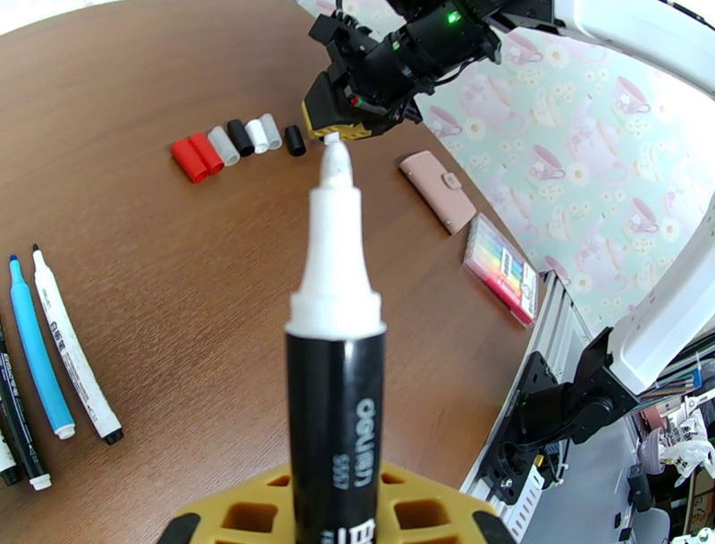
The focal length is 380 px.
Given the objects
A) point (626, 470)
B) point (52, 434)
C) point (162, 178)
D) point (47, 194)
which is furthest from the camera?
point (626, 470)

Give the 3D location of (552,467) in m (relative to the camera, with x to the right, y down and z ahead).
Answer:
(0.254, 0.219, 0.352)

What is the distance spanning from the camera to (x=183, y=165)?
0.880 ft

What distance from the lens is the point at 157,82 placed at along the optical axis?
0.980ft

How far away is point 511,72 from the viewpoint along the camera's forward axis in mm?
466

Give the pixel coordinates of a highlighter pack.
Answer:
[503,279]

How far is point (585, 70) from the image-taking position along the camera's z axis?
38.9 cm

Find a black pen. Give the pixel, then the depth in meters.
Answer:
(335, 429), 0.050 meters

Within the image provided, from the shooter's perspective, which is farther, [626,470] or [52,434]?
[626,470]

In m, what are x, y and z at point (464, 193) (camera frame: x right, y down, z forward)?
(0.160, -0.116, 0.461)

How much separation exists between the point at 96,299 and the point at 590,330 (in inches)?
28.25

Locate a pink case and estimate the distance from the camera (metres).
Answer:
(437, 189), 0.431 metres

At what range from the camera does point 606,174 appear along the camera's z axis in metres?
0.446

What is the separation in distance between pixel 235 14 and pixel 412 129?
31.6cm

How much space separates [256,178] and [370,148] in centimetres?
16.5

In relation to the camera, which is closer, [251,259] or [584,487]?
[251,259]

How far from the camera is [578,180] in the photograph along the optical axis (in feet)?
1.582

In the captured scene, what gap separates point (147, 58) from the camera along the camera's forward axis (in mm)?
305

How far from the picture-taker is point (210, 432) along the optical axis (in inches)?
8.29

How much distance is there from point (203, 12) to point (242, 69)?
151mm
